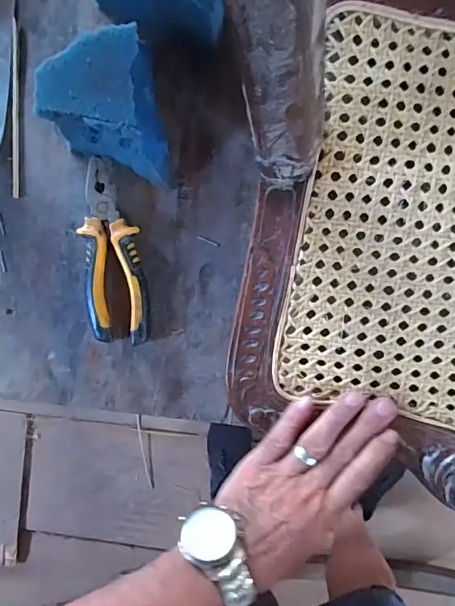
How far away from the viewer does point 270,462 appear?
0.363 metres

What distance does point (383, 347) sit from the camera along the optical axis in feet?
1.225

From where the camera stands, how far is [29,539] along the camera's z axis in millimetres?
1156

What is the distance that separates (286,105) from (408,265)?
18.0 cm

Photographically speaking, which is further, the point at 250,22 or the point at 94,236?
the point at 94,236

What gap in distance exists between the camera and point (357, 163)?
0.359 m

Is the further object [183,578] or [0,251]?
[0,251]

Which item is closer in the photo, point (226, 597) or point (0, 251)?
point (226, 597)

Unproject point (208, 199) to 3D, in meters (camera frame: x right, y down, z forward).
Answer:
(-0.017, -0.093, 0.413)

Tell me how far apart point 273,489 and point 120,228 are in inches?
9.71

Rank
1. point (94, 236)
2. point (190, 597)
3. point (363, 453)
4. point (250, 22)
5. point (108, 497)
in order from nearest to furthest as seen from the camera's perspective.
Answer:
point (250, 22)
point (190, 597)
point (363, 453)
point (94, 236)
point (108, 497)

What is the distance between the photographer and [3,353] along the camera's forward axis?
1.396ft

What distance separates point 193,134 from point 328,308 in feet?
0.637

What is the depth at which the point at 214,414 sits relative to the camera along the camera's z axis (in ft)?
1.364

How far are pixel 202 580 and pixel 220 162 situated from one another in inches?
13.12

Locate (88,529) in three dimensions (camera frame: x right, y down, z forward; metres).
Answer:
(-0.346, 0.563, 1.145)

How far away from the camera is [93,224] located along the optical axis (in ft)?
1.303

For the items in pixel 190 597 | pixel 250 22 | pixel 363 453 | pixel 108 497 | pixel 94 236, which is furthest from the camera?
pixel 108 497

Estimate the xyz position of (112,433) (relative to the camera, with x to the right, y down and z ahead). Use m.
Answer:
(-0.282, 0.322, 1.134)

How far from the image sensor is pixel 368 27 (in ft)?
1.140

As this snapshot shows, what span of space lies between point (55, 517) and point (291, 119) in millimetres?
1196

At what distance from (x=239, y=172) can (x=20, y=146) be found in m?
0.199

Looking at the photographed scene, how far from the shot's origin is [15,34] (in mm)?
411
